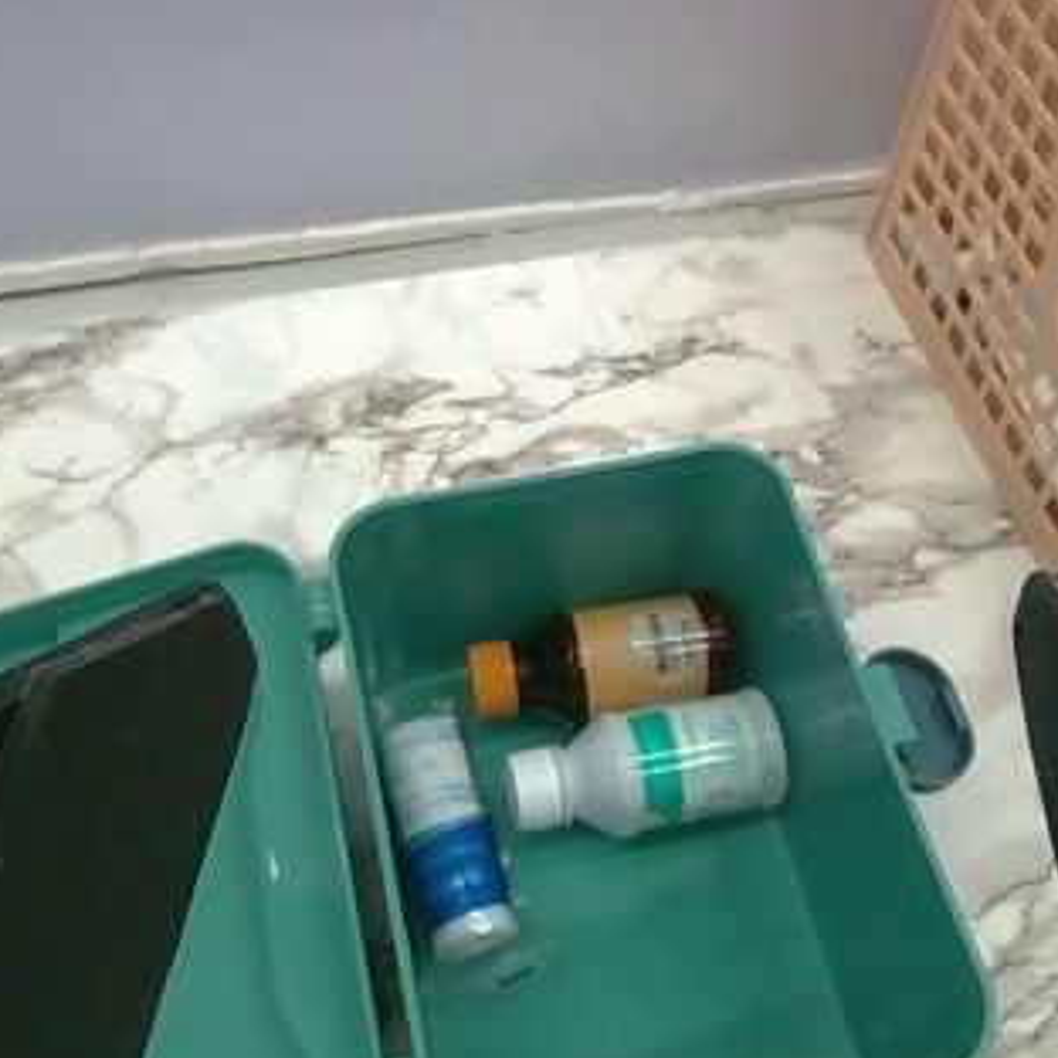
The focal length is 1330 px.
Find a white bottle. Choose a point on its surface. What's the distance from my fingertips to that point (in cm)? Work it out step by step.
Where the fingertips would meet: pixel (629, 607), depth ≈ 14.9 cm
White bottle: pixel (662, 764), depth ≈ 47.5 cm
Ahead = object depth - fingertip depth = 47.5 - 14.9 = 32.6 cm
Right of the fingertips ≈ -0.4 cm
Down from the fingertips ≈ 9.7 cm
Straight-line distance = √(ahead² + right² + down²) = √(32.6² + (-0.4)² + 9.7²) = 34.0 cm
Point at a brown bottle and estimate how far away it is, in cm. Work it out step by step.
Position in the image: (639, 652)
Edge pixels: (472, 688), (731, 636)
Apparent size = √((731 - 472)² + (688 - 636)²) = 264 px
True size ≈ 9.9 cm
Depth = focal length · true size / apparent size = 1330 · 9.9 / 264 = 49.9 cm
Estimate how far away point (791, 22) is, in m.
0.647
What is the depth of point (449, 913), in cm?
45.1
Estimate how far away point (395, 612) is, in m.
0.473
